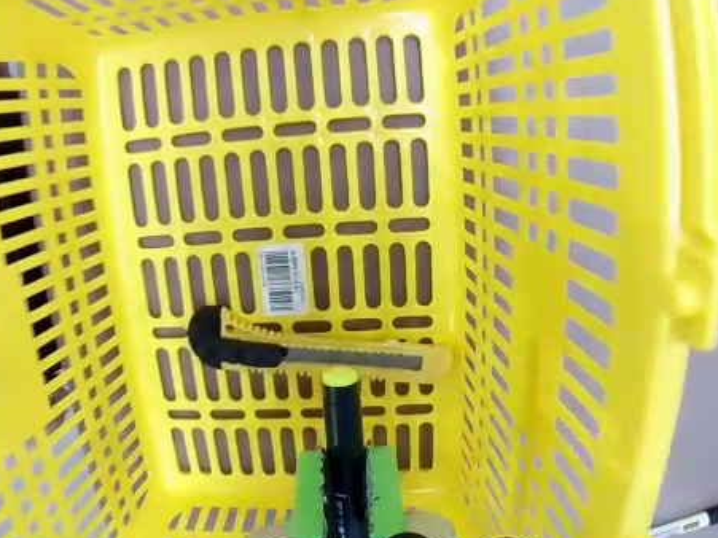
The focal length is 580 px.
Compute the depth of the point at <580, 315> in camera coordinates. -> Roughly 163 millimetres.
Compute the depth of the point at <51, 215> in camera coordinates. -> Roughly 247 millimetres.
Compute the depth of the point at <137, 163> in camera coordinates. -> Roughly 293 millimetres.
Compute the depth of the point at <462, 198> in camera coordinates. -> Roughly 286 millimetres.
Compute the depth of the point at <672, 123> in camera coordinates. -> Roughly 111 millimetres.
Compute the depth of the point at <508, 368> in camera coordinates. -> Roughly 231 millimetres.
